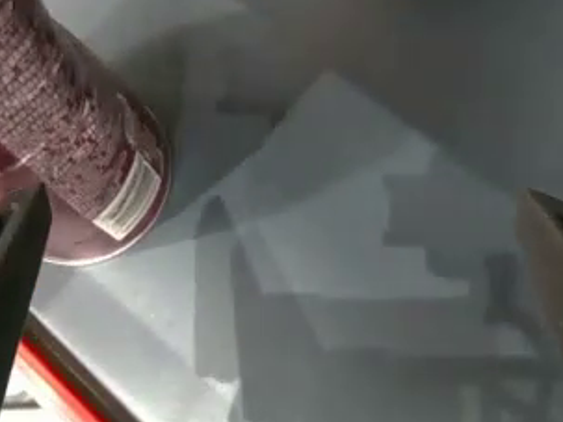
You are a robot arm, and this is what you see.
Query: Could you estimate how much farther the spot at column 374, row 19 is from the camera than the spot at column 368, row 400?
a. 25 millimetres
b. 43 millimetres
Result: b
Query: what depth is the spot at column 281, row 38 at
a. 129 millimetres
b. 252 millimetres
Result: b
Query: In this picture, how far from the camera is the spot at column 365, row 289?
a. 373 millimetres
b. 132 millimetres
c. 222 millimetres
Result: c
Query: What is the depth value of the spot at column 229, row 287?
a. 128 millimetres
b. 223 millimetres
Result: b
Query: Could you estimate how far the spot at column 378, row 352 is from the camera?
a. 45 millimetres
b. 215 millimetres
c. 98 millimetres
d. 20 millimetres
Result: b
Query: Compute the depth of the spot at column 181, row 114 in camera coordinates.
a. 105 millimetres
b. 244 millimetres
c. 69 millimetres
d. 160 millimetres
Result: b
